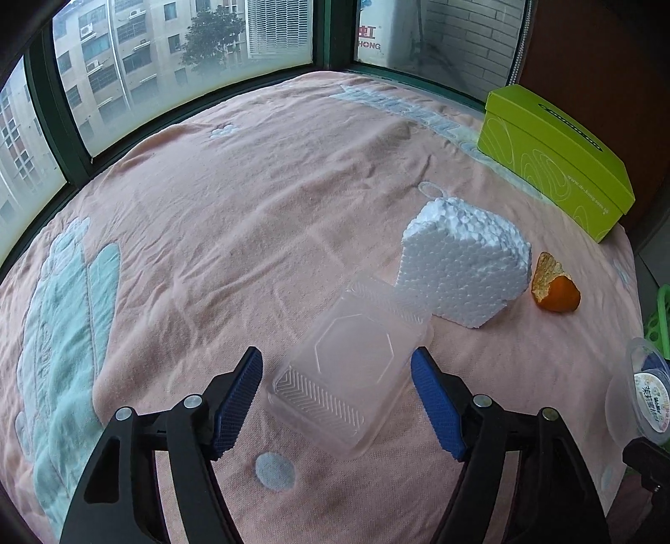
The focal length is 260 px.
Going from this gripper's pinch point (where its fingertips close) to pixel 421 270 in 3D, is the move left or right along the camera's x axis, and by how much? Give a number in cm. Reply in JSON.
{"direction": "right", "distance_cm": 4.2}

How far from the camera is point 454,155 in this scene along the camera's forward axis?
24.5cm

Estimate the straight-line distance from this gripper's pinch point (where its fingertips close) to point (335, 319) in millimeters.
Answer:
19

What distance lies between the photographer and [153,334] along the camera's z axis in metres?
0.129

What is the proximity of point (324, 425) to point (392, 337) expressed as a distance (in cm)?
5.9

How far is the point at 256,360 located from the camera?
109mm

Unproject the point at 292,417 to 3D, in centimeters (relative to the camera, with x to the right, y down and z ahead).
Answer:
(-2.0, 6.4, 11.3)

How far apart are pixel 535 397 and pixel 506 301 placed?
0.237ft

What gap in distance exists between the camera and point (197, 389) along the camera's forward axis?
0.383 feet

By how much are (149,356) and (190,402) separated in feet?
0.266

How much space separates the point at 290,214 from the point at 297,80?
0.446 metres

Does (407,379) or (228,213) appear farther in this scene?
(228,213)

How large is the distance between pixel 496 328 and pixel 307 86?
19.31 inches

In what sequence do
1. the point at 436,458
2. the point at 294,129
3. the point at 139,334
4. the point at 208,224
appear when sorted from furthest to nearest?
the point at 294,129 > the point at 208,224 > the point at 139,334 > the point at 436,458

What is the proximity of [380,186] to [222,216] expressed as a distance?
131 mm

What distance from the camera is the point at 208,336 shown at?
0.437 ft

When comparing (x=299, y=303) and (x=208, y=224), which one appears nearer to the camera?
(x=299, y=303)

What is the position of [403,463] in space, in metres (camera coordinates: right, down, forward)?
(0.033, 0.086, 0.100)

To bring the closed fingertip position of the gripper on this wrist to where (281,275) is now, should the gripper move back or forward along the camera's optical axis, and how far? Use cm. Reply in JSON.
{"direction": "forward", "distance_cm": 2.5}

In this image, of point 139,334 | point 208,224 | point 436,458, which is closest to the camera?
point 436,458

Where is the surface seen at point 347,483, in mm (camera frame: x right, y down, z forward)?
(6, 94, 95)

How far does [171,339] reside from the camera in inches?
5.09

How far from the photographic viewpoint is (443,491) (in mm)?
89

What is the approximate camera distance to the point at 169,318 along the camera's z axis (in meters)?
0.136

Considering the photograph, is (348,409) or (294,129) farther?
(294,129)

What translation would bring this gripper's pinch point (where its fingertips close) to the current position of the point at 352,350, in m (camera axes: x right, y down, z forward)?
(0.010, -0.001, 0.001)

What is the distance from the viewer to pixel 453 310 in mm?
131
